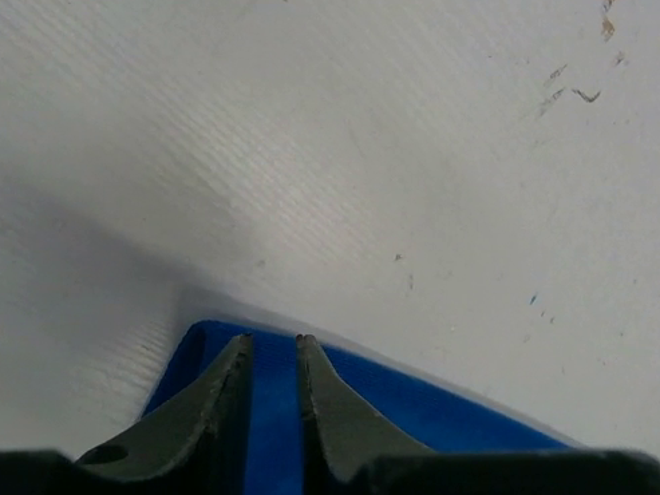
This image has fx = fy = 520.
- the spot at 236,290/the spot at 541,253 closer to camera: the spot at 236,290
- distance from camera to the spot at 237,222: 17.4 cm
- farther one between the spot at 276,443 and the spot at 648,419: the spot at 648,419
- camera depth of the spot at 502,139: 21.4 cm
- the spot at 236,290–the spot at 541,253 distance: 14.0 cm
